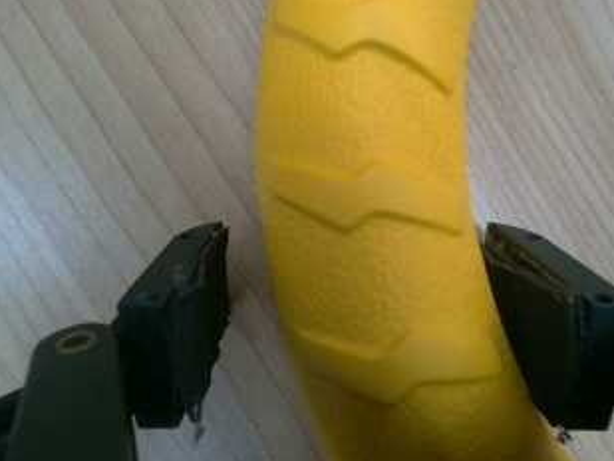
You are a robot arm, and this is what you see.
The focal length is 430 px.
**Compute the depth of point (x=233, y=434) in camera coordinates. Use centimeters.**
10.8 centimeters

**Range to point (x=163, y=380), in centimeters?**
6.5 centimeters

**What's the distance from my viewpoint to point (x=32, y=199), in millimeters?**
110 millimeters

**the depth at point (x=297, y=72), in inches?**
2.5 inches

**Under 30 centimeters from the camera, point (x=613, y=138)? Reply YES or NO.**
YES

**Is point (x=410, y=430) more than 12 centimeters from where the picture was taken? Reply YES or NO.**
NO

